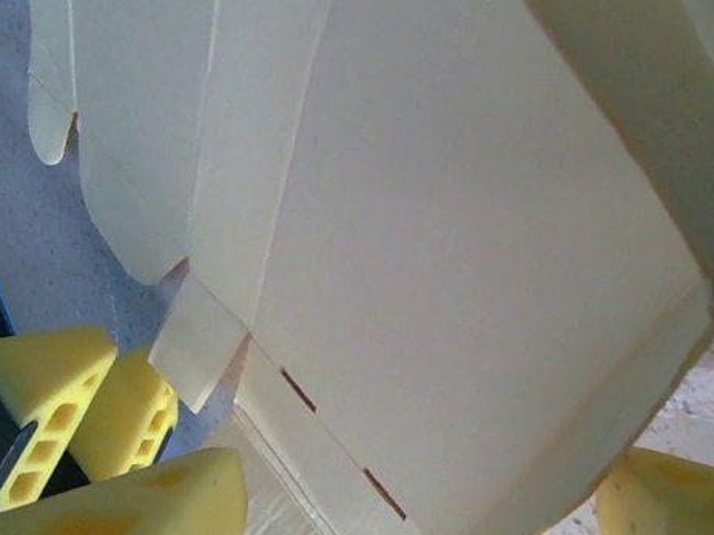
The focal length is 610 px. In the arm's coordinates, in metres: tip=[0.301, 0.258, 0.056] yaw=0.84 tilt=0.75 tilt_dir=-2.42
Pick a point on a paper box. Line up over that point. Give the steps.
Paper box: pixel (464, 139)
Going straight down, the gripper lands at: (568, 361)
Offset right in the image ≈ -0.027 m
Offset up in the image ≈ 0.043 m
Image right, in the arm's axes = (cos(yaw), sin(yaw)) = (cos(0.84), sin(0.84)) = (0.667, 0.745)
Image up, in the arm's axes = (-sin(yaw), cos(yaw)) = (-0.745, 0.667)
Move = offset right · image right + offset up · image up = -0.027 · (0.667, 0.745) + 0.043 · (-0.745, 0.667) = (-0.050, 0.009) m
New position = tip + move = (0.301, 0.258) + (-0.050, 0.009) = (0.251, 0.267) m
Length of the move = √((-0.050)² + 0.009²) = 0.051 m
Lined up before the move (within 0.02 m)? 0.051 ≥ 0.02, so no
